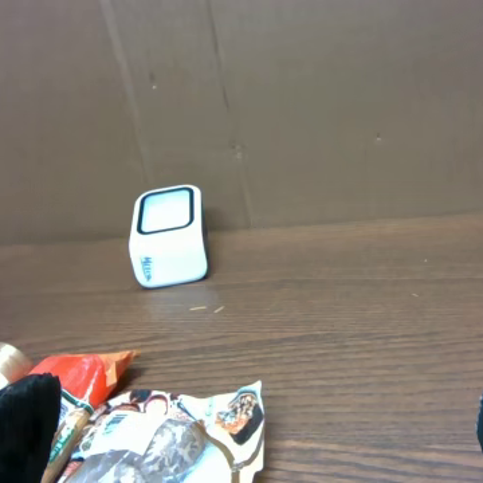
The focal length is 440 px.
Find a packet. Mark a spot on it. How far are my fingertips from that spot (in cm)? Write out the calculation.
Where the fingertips would meet: at (264, 399), depth ≈ 9.5 cm
Packet: at (160, 436), depth ≈ 28.5 cm
Forward = object depth - fingertip depth = 28.5 - 9.5 = 19.0 cm
Right of the fingertips ≈ -6.9 cm
Down from the fingertips ≈ 9.5 cm
Total distance = √(forward² + right² + down²) = √(19.0² + (-6.9)² + 9.5²) = 22.3 cm
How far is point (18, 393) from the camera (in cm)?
8.1
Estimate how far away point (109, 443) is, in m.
0.28
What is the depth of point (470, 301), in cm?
42.3
